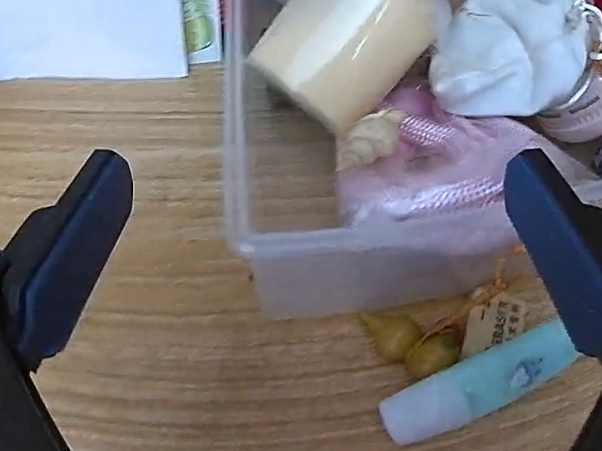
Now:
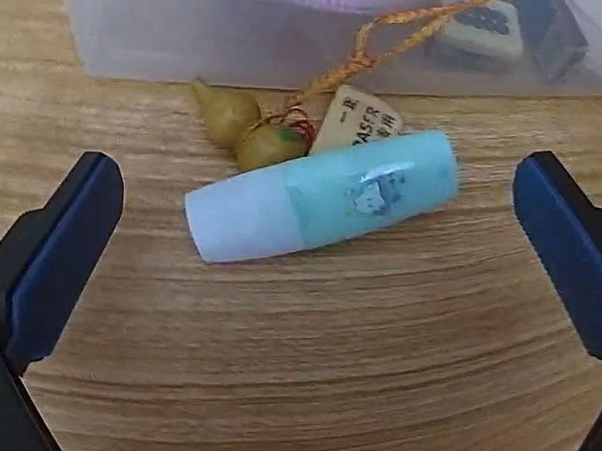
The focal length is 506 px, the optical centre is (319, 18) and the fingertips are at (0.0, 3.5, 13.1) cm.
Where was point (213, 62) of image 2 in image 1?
[374, 295]
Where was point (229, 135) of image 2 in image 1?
[399, 352]
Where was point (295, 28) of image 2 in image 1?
[443, 267]
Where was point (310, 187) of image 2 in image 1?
[476, 381]
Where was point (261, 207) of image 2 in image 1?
[441, 403]
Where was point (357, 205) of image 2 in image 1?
[510, 385]
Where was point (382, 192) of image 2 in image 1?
[527, 372]
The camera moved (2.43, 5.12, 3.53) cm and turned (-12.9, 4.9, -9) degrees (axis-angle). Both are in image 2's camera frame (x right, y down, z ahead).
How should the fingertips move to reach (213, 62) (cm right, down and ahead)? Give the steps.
Match in image 1: (374, 295)
Lens distortion: too large to triangulate
Depth ≈ 15.0 cm
Right of the camera = (x - centre x) · depth / focal length = (213 - 319) · 15.0 / 506 = -3.1 cm
Down from the camera = (y - centre y) · depth / focal length = (62 - 18) · 15.0 / 506 = 1.3 cm
Offset = (right, down, depth) - fingertips = (-3.1, 1.3, 15.0) - (0.0, 3.5, 13.1) = (-3.1, -2.2, 1.9) cm
Between the fingers? no
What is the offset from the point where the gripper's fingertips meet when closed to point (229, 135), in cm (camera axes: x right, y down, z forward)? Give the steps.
Match in image 1: (399, 352)
Lens distortion: too large to triangulate
Depth ≈ 14.0 cm
Right of the camera = (x - centre x) · depth / focal length = (229 - 319) · 14.0 / 506 = -2.5 cm
Down from the camera = (y - centre y) · depth / focal length = (135 - 18) · 14.0 / 506 = 3.2 cm
Offset = (right, down, depth) - fingertips = (-2.5, 3.2, 14.0) - (0.0, 3.5, 13.1) = (-2.5, -0.3, 0.9) cm
Between the fingers? maybe
